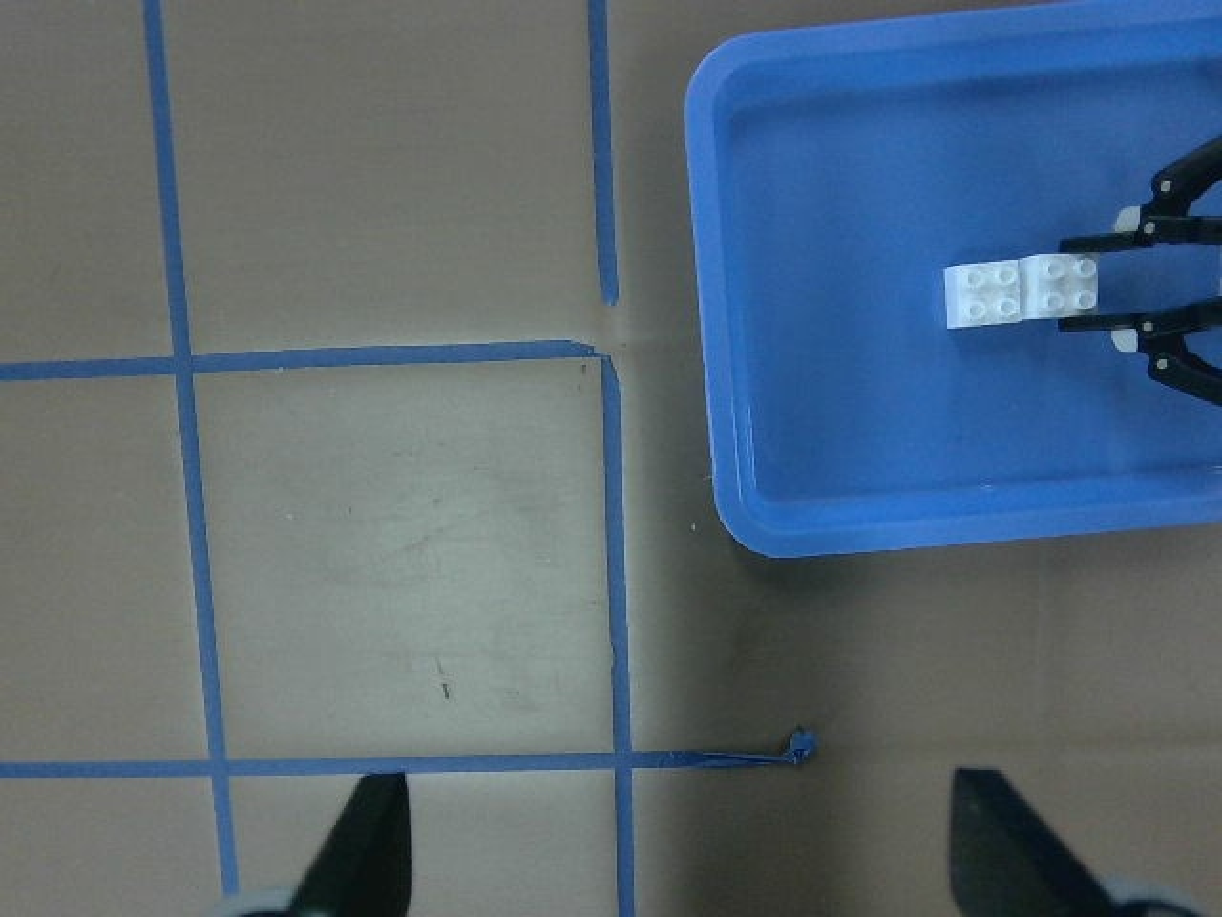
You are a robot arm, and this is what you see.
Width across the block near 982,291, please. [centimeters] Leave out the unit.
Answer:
3.7
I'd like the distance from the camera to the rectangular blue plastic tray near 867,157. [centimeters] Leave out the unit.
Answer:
47.1
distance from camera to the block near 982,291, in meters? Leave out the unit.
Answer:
0.459
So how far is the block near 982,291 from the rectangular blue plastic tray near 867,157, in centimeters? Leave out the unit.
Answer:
9.3
